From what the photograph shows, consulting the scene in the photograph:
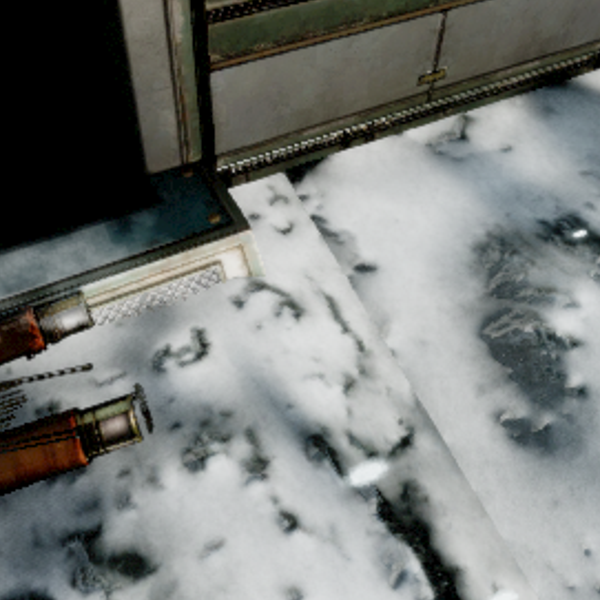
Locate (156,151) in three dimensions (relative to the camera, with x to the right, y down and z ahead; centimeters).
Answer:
(-101, -105, 477)

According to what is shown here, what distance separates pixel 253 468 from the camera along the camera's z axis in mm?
3676

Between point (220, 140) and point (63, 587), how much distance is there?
283 centimetres

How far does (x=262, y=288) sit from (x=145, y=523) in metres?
1.62

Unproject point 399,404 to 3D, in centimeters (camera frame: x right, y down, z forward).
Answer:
(59, 60, 449)

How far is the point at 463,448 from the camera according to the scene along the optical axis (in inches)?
174

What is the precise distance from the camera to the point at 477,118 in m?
5.77

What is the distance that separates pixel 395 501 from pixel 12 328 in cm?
231

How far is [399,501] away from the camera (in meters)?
3.97

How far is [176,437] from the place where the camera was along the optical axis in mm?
3852

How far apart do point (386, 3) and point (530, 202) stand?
1.79 m

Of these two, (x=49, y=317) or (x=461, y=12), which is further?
(x=461, y=12)

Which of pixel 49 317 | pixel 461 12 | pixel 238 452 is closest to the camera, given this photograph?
pixel 238 452

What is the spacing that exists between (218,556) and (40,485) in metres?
1.01

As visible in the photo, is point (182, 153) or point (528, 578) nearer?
point (528, 578)

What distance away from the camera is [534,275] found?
4.70 metres

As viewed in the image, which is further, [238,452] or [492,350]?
[492,350]

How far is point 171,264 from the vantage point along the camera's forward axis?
4489 millimetres

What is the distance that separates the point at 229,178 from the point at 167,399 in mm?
1797

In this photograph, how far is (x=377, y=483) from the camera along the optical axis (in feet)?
13.0

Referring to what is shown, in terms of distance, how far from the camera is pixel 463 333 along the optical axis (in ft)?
15.5

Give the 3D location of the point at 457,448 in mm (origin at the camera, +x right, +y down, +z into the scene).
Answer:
(914, 837, 4422)

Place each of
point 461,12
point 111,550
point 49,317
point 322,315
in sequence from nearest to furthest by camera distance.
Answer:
point 111,550
point 49,317
point 322,315
point 461,12
